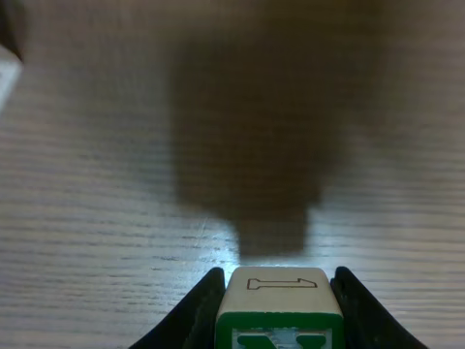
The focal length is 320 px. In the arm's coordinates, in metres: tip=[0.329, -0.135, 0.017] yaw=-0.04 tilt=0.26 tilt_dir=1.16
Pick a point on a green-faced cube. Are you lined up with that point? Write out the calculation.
Green-faced cube: at (279, 311)
Going straight down, the gripper lands at: (271, 286)
Gap right in the picture ≈ 0.000 m
Gap up in the picture ≈ 0.007 m (measured in the arm's xy plane; from this camera angle, the point appears below the landing spot)
Picture right, in the arm's axes = (cos(yaw), sin(yaw)) = (cos(-0.04), sin(-0.04)) = (0.999, -0.040)
Picture up, in the arm's axes = (-sin(yaw), cos(yaw)) = (0.040, 0.999)
Move = gap right · picture right + gap up · picture up = 0.000 · (0.999, -0.040) + 0.007 · (0.040, 0.999) = (0.000, 0.007) m
New position = tip + move = (0.329, -0.135) + (0.000, 0.007) = (0.329, -0.128) m
Distance to move = √(0.000² + 0.007²) = 0.007 m
Lined up (within 0.02 m)? 0.007 < 0.02, so yes
